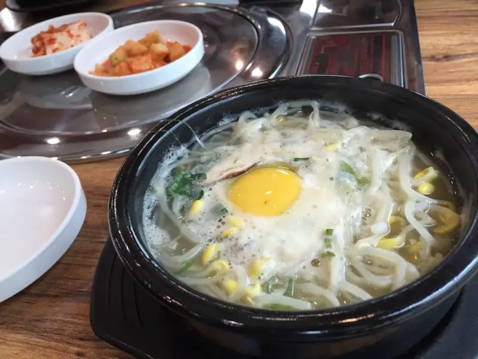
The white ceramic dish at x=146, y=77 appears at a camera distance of fifty centimetres.
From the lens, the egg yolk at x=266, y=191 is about thirty-seven centimetres away.
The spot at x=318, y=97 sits thirty-nine centimetres from the camera.
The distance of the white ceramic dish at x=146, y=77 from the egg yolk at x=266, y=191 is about seventeen centimetres.
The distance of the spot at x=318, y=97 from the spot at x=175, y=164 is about nine centimetres.
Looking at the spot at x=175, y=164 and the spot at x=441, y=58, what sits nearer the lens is the spot at x=175, y=164.
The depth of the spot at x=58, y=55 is fifty-six centimetres.
